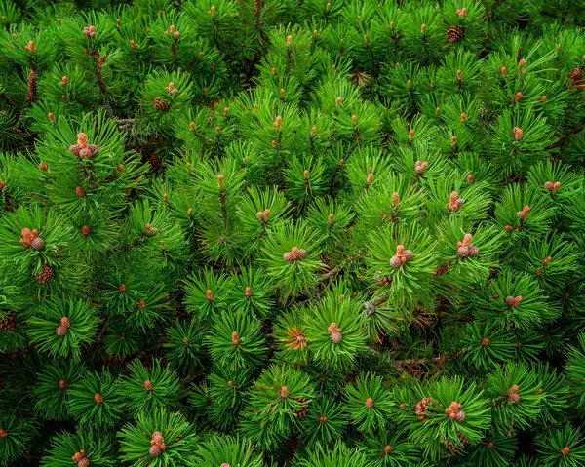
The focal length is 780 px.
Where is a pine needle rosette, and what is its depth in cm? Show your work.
Position in the image: (335, 331)
Edge pixels: (333, 369), (337, 287)
Apparent size = sqrt((337 - 333)^2 + (369 - 287)^2) = 82 px
Actual size ≈ 9.5 cm
Depth = focal length * actual size / apparent size = 780 * 9.5 / 82 = 90.4 cm
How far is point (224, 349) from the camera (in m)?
0.973
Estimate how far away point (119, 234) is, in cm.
94.1
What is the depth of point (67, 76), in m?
1.144
